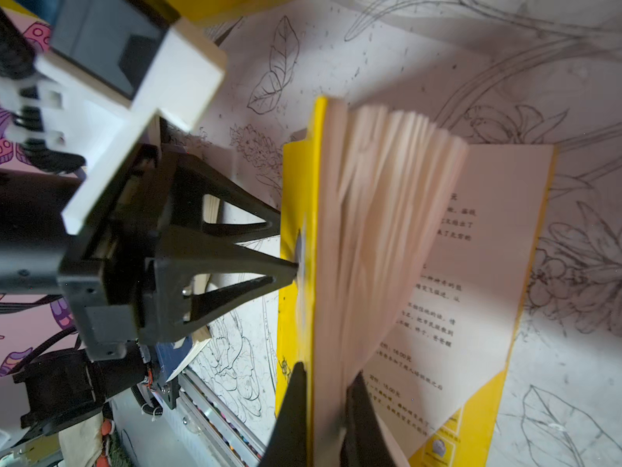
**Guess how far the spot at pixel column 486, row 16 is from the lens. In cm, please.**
It's 11 centimeters away.

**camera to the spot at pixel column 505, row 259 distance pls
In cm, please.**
Approximately 11 centimeters.

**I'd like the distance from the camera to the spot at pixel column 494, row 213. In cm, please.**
About 11 centimeters.

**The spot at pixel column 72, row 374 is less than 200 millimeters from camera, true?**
no

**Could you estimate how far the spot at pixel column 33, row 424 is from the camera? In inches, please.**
12 inches.

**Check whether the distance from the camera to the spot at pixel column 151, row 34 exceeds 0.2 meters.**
no

